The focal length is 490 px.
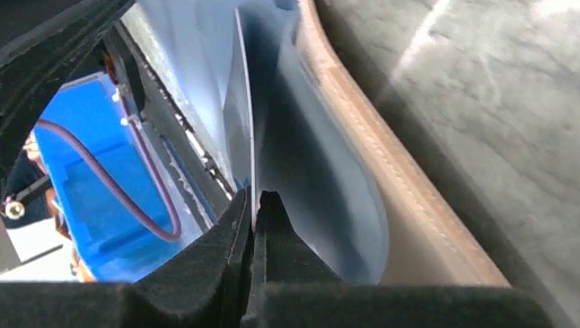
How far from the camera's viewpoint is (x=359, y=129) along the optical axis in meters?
0.102

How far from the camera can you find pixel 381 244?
0.384ft

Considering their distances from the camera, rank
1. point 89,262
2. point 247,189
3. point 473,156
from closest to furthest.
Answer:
point 473,156, point 247,189, point 89,262

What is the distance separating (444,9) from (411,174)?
0.031 m

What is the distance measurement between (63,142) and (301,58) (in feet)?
2.056

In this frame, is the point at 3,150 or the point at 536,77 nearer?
the point at 536,77

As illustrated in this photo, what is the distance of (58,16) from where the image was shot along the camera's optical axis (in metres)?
0.146

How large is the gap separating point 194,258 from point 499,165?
0.182 feet

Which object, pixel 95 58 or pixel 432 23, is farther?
pixel 95 58

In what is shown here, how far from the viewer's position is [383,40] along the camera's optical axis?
9.2cm

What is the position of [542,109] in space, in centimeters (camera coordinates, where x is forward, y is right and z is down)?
(6.8, 3.5, -0.8)

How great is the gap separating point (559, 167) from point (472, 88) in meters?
0.017

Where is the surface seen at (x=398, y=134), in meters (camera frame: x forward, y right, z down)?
(0.101, 0.022, -0.006)

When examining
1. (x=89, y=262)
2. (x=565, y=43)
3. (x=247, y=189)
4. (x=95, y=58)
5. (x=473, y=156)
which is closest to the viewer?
(x=565, y=43)

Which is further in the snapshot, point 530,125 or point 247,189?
point 247,189

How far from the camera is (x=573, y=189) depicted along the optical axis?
69 millimetres

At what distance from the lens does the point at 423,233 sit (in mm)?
98

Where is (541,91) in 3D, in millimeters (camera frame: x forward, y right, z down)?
(67, 34, -10)

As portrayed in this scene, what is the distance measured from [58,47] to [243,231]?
0.091 metres

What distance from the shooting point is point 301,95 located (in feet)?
0.384

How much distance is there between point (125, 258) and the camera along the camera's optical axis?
0.611 m

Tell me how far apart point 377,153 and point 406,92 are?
1.4 centimetres

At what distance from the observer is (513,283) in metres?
0.089
